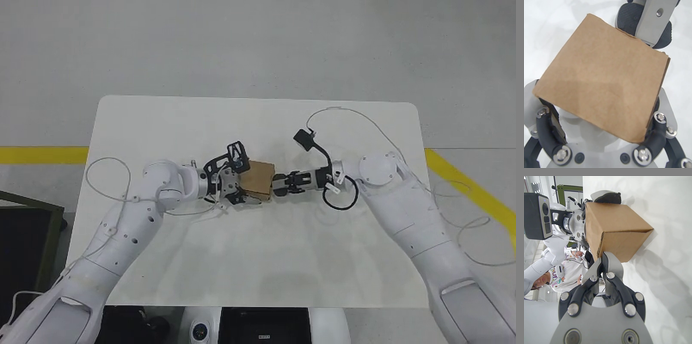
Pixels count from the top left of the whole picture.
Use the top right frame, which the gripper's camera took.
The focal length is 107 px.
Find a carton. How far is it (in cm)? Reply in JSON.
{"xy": [603, 75], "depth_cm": 7.6}
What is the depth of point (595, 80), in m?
0.07
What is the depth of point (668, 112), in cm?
8.7
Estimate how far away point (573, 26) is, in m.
0.18
